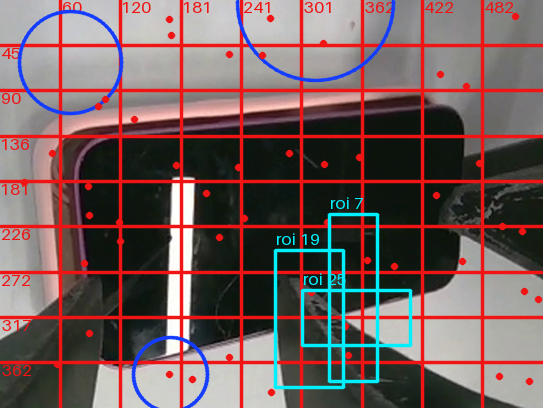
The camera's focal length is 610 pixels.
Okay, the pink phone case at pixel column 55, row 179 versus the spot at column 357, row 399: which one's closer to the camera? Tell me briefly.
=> The spot at column 357, row 399 is closer to the camera.
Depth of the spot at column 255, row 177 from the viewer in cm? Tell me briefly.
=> 18.2 cm from the camera.
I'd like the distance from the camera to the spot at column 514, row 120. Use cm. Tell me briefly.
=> It's about 26.6 cm away.
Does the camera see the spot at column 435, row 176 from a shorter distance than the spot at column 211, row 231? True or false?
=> false
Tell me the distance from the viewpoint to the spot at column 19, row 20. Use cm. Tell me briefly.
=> The spot at column 19, row 20 sits about 15.6 cm away.
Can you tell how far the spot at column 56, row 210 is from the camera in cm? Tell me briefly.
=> It's about 15.8 cm away.
